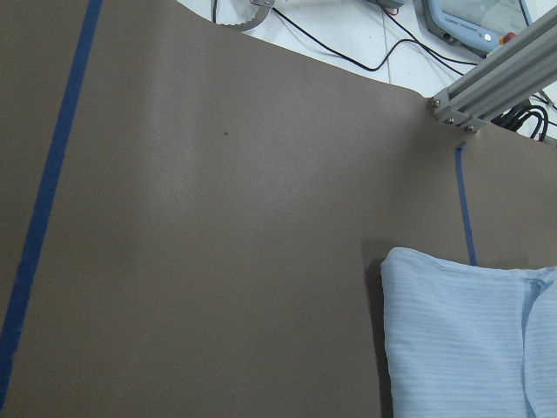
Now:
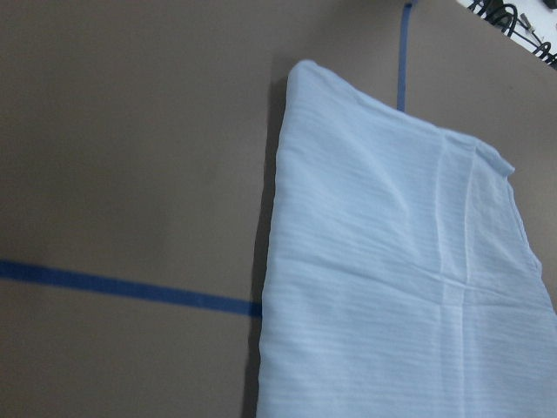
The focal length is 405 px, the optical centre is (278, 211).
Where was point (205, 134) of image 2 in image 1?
[326, 349]
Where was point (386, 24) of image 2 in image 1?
[445, 179]
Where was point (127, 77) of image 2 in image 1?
[256, 316]
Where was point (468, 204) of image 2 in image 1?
[549, 337]
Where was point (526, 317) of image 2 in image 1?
out of view
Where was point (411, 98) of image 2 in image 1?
[480, 246]
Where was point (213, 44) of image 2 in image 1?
[315, 256]
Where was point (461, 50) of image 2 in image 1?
[510, 179]
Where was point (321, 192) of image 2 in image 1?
[430, 376]
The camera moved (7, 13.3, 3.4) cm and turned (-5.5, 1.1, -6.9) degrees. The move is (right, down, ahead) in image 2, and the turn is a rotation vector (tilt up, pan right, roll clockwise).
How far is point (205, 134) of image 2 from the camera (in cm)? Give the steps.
Match in image 1: (326, 349)
Lens distortion: small
Corrected for the turn = (326, 349) rotated by (5.5, -1.1, 6.9) degrees = (303, 311)
Parallax in y = 311 − 134 = 177 px
Pixels from centre = 311 − 211 = 100 px
Depth = (focal length × move down − pixels from centre × move ahead) / parallax = (405 × 13.3 − 100 × 3.4) / 177 = (5386.5 − 340) / 177 = 5046.5 / 177 = 28.5 cm
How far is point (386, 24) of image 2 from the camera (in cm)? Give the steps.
Match in image 1: (445, 179)
Lens distortion: small
Corrected for the turn = (445, 179) rotated by (5.5, -1.1, 6.9) degrees = (443, 160)
Parallax in y = 160 − 24 = 136 px
Pixels from centre = 160 − 211 = -51 px
Depth = (focal length × move down − pixels from centre × move ahead) / parallax = (405 × 13.3 − (-51) × 3.4) / 136 = (5386.5 − (-173.4)) / 136 = 5559.9 / 136 = 40.9 cm
